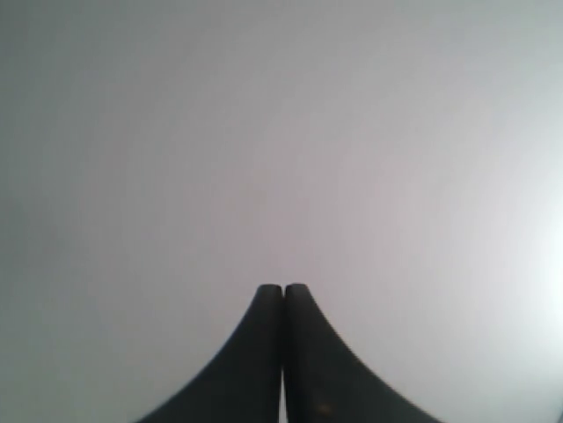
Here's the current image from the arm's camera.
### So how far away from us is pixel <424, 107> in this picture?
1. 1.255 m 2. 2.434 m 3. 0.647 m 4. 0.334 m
3

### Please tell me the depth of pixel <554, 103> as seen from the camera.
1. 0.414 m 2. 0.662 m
2

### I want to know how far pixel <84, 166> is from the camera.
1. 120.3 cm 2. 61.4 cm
2

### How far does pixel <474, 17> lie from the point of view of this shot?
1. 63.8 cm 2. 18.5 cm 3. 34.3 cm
1

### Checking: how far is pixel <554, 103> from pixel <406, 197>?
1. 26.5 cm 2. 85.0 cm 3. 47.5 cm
1

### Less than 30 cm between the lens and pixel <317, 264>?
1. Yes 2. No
2

